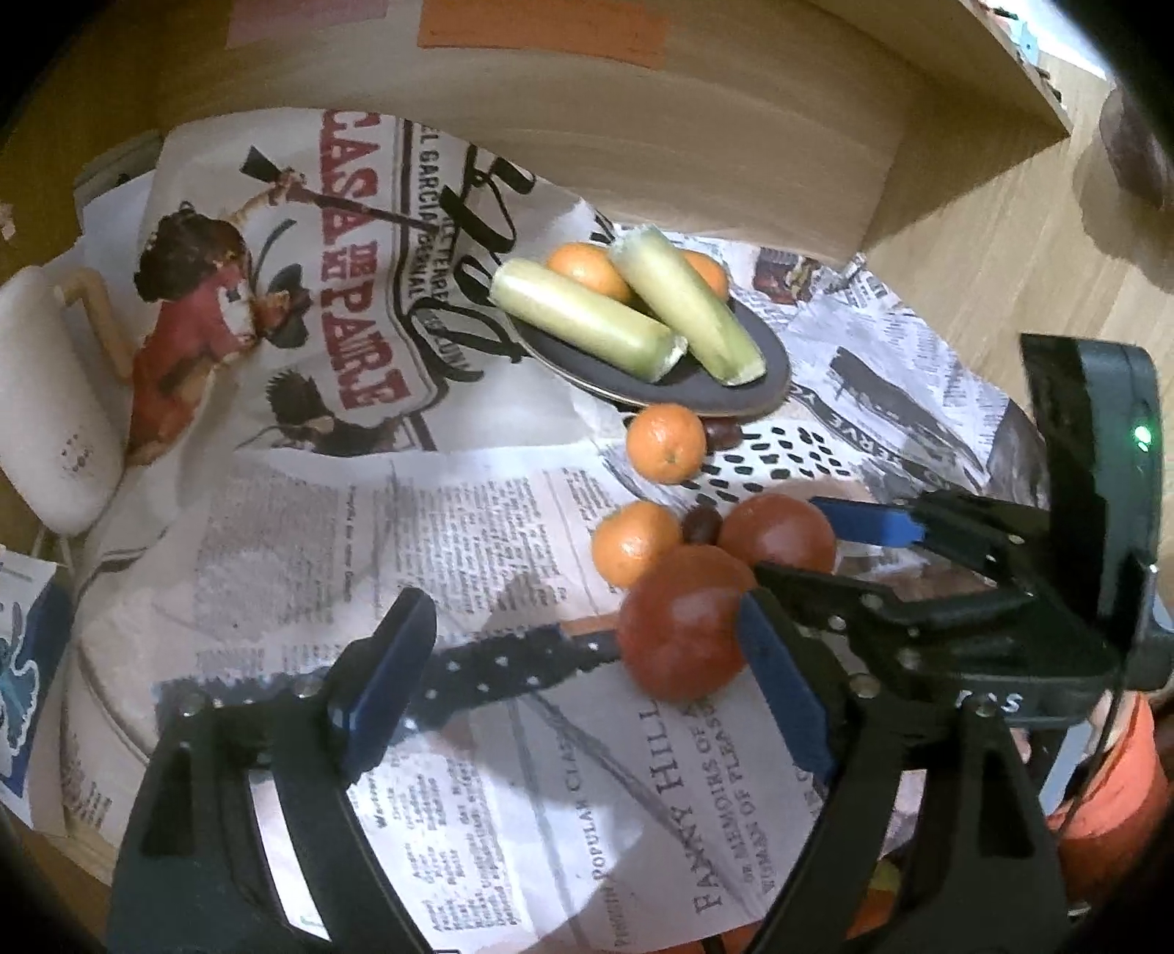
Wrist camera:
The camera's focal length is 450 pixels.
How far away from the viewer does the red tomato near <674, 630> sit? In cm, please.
That's 11.9 centimetres.

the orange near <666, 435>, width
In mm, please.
36 millimetres or so.

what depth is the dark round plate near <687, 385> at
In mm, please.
Somewhere near 264 millimetres.

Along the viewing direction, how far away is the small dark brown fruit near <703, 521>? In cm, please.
18.0 centimetres.

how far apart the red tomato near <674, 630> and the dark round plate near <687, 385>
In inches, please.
It's about 7.0 inches.

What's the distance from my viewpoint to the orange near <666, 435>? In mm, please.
I'd say 195 millimetres.

